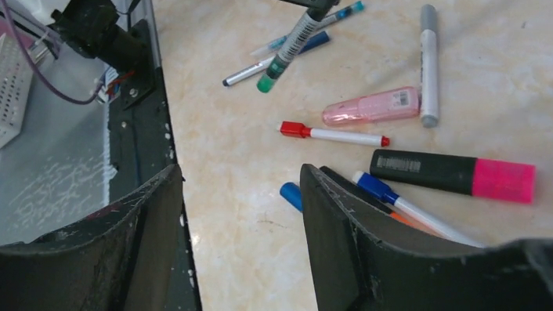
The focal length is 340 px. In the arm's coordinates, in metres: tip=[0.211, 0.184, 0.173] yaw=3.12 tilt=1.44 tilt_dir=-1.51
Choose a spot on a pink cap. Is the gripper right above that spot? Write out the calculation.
Pink cap: pixel (503, 181)
Spot straight below the gripper: (352, 243)
Offset right in the image ≈ 0.111 m
Offset up in the image ≈ 0.022 m
Image right, in the arm's axes = (cos(yaw), sin(yaw)) = (cos(3.12), sin(3.12)) = (-1.000, 0.022)
Image up, in the arm's axes = (-sin(yaw), cos(yaw)) = (-0.022, -1.000)
Move = offset right · image right + offset up · image up = 0.111 · (-1.000, 0.022) + 0.022 · (-0.022, -1.000) = (-0.111, -0.020) m
New position = tip + move = (0.211, 0.184) + (-0.111, -0.020) = (0.100, 0.164) m
Distance to move = √((-0.111)² + (-0.020)²) = 0.113 m
Lined up (within 0.02 m)? 0.113 ≥ 0.02, so no
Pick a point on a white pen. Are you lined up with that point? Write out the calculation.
White pen: pixel (429, 15)
Spot straight below the gripper: (352, 243)
Offset right in the image ≈ 0.107 m
Offset up in the image ≈ 0.186 m
Image right, in the arm's axes = (cos(yaw), sin(yaw)) = (cos(3.12), sin(3.12)) = (-1.000, 0.022)
Image up, in the arm's axes = (-sin(yaw), cos(yaw)) = (-0.022, -1.000)
Move = offset right · image right + offset up · image up = 0.107 · (-1.000, 0.022) + 0.186 · (-0.022, -1.000) = (-0.111, -0.184) m
New position = tip + move = (0.211, 0.184) + (-0.111, -0.184) = (0.100, 0.000) m
Distance to move = √((-0.111)² + (-0.184)²) = 0.215 m
Lined up (within 0.02 m)? 0.215 ≥ 0.02, so no
